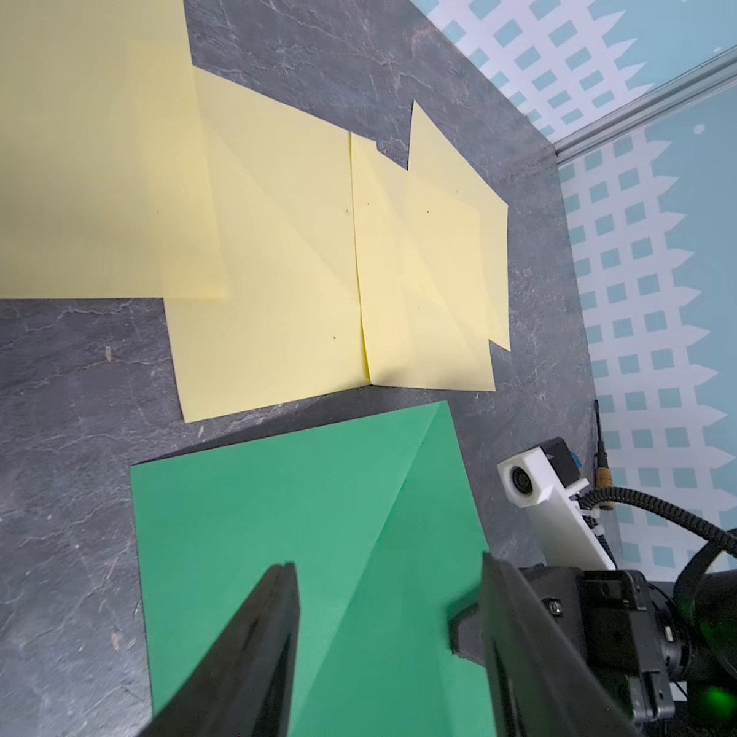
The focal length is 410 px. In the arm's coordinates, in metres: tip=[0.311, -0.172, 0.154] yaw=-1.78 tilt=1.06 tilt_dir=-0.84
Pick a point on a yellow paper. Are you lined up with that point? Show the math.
Yellow paper: at (269, 346)
Spot straight below the gripper: (162, 546)
Error right in the image ≈ 0.043 m
Error up in the image ≈ 0.100 m
Image right, in the arm's axes = (cos(yaw), sin(yaw)) = (cos(-1.78), sin(-1.78)) = (-0.208, -0.978)
Image up, in the arm's axes = (-sin(yaw), cos(yaw)) = (0.978, -0.208)
Move = error right × image right + error up × image up = 0.043 × (-0.208, -0.978) + 0.100 × (0.978, -0.208) = (0.089, -0.063) m
Goal = tip + move = (0.311, -0.172) + (0.089, -0.063) = (0.400, -0.235) m
Distance to move = √(0.089² + (-0.063)²) = 0.109 m
Lined up (within 0.02 m)? 0.109 ≥ 0.02, so no
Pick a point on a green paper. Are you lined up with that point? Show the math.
Green paper: at (347, 497)
Spot straight below the gripper: (162, 546)
Error right in the image ≈ 0.094 m
Error up in the image ≈ 0.020 m
Image right, in the arm's axes = (cos(yaw), sin(yaw)) = (cos(-1.78), sin(-1.78)) = (-0.208, -0.978)
Image up, in the arm's axes = (-sin(yaw), cos(yaw)) = (0.978, -0.208)
Move = error right × image right + error up × image up = 0.094 × (-0.208, -0.978) + 0.020 × (0.978, -0.208) = (0.000, -0.096) m
Goal = tip + move = (0.311, -0.172) + (0.000, -0.096) = (0.311, -0.268) m
Distance to move = √(0.000² + (-0.096)²) = 0.096 m
Lined up (within 0.02 m)? 0.096 ≥ 0.02, so no
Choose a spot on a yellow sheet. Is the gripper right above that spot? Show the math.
Yellow sheet: at (416, 226)
Spot straight below the gripper: (162, 546)
Error right in the image ≈ 0.179 m
Error up in the image ≈ 0.241 m
Image right, in the arm's axes = (cos(yaw), sin(yaw)) = (cos(-1.78), sin(-1.78)) = (-0.208, -0.978)
Image up, in the arm's axes = (-sin(yaw), cos(yaw)) = (0.978, -0.208)
Move = error right × image right + error up × image up = 0.179 × (-0.208, -0.978) + 0.241 × (0.978, -0.208) = (0.198, -0.225) m
Goal = tip + move = (0.311, -0.172) + (0.198, -0.225) = (0.509, -0.397) m
Distance to move = √(0.198² + (-0.225)²) = 0.300 m
Lined up (within 0.02 m)? 0.300 ≥ 0.02, so no
